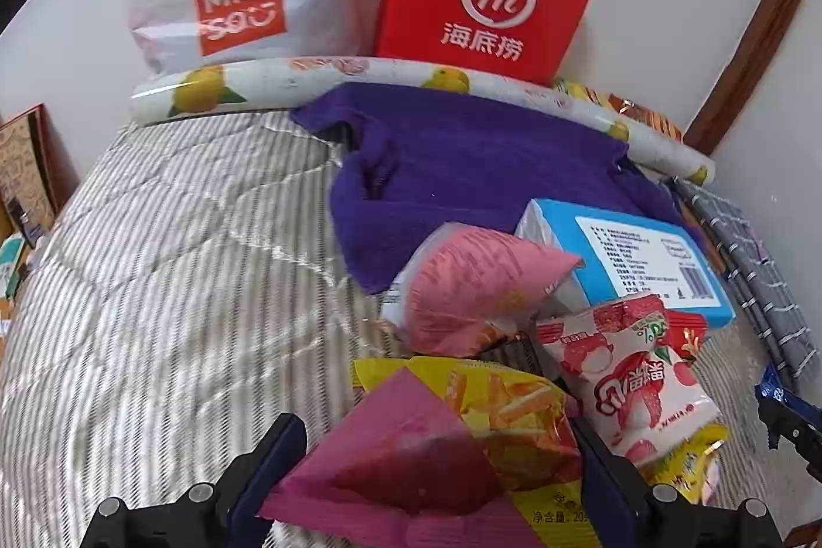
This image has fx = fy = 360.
Can you tell how far the pink packet near (462, 293) is from the camera? Report lengths in cm. -> Maybe 14.4 cm.
What's the pink packet near (462, 293)'s width? Report lengths in cm. -> Probably around 6.8 cm.
Give an estimate of the distance between the pink packet near (462, 293) and the purple towel near (430, 159). Report lengths in cm. -> Close to 18.7 cm.
